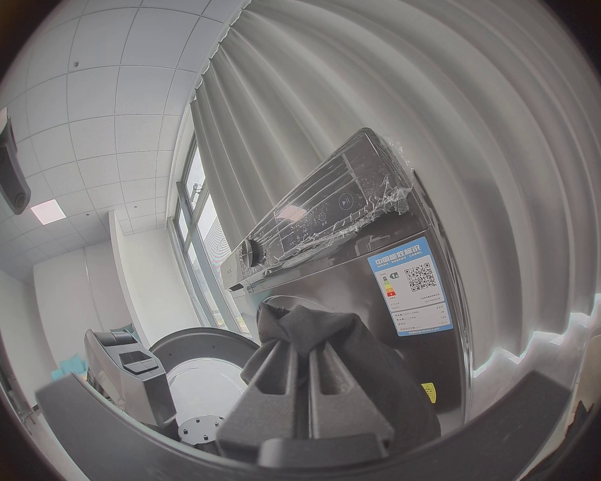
pixel <169, 302> observed depth - 2.78 m
pixel <202, 193> → pixel <374, 153> length - 2.48 m
more distant of pixel <193, 195> / pixel <170, 211> - pixel <170, 211>
pixel <170, 211> ↔ pixel <169, 302> distance - 1.95 m
viewer distance to pixel <274, 281> - 0.32 m
distance from camera to pixel <222, 167> - 1.12 m
